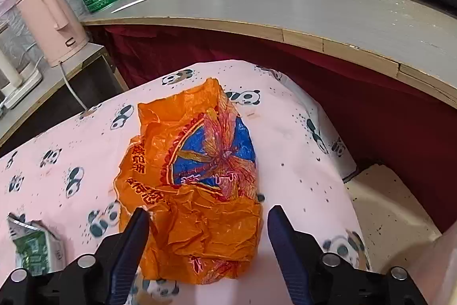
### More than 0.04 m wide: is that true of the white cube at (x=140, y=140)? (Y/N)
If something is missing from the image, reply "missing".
missing

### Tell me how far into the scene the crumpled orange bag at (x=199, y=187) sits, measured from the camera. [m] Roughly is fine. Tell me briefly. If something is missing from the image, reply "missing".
The camera is 0.13 m from the crumpled orange bag at (x=199, y=187).

